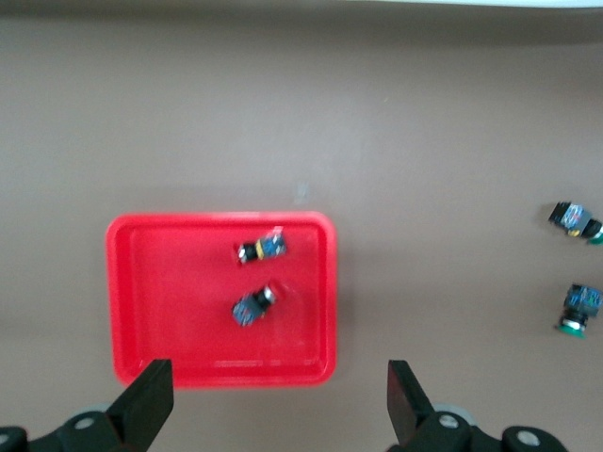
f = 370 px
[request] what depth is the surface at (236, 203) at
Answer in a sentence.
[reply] The camera is separated from the surface at (236, 203) by 55.3 cm.
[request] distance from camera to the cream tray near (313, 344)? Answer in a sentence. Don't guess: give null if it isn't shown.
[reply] null
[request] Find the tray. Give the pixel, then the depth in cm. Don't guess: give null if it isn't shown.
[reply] (151, 282), 56.2 cm
